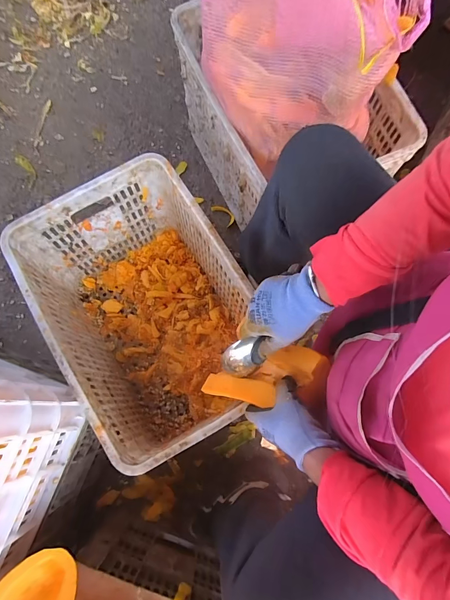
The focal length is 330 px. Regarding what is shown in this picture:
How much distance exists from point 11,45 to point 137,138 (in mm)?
512

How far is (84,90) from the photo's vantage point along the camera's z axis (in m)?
1.089

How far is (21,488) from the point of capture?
1.383 feet

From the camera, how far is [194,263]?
2.930ft

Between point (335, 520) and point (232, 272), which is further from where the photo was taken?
point (232, 272)

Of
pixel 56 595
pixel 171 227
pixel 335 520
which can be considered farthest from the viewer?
pixel 171 227

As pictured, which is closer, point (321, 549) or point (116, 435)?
point (321, 549)

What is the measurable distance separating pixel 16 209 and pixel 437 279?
104.6 cm

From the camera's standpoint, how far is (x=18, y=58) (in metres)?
1.104

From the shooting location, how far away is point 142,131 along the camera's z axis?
104.9cm

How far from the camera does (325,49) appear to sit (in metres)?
0.553

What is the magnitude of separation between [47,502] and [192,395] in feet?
1.168

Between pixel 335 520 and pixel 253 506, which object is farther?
pixel 253 506

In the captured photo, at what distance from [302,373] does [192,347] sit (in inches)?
13.94

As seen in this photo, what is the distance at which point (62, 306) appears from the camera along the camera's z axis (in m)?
0.703

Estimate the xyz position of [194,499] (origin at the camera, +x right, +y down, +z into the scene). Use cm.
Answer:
(-7.9, 51.0, 76.0)

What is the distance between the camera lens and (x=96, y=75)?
110.2 centimetres

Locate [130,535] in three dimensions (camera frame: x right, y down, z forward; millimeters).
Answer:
(-206, 510, 634)

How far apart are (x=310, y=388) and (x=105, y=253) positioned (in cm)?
62.0

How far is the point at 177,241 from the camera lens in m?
0.908

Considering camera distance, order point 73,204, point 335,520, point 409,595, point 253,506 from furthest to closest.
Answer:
point 73,204, point 253,506, point 335,520, point 409,595

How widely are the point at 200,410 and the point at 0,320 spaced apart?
0.599m

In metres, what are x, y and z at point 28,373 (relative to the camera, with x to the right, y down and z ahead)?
(-0.352, 0.137, 0.562)
